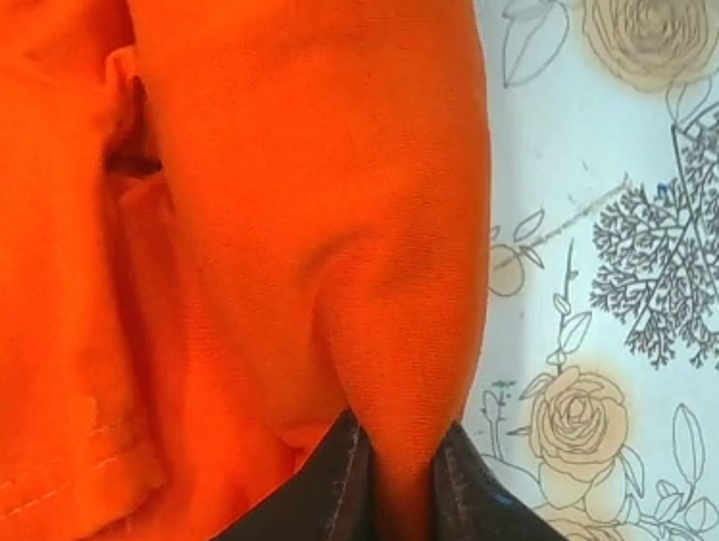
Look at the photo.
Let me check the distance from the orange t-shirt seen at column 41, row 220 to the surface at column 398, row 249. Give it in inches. 3.0 in.
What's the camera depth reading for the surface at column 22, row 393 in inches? 6.1 in.
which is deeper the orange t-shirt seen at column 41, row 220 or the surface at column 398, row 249 The orange t-shirt seen at column 41, row 220.
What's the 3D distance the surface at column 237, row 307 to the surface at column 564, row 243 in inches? 3.5 in.
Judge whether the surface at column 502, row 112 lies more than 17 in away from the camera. No.
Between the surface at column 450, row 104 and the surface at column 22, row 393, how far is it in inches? 4.0 in.
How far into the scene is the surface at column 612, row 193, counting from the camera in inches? 7.4 in.
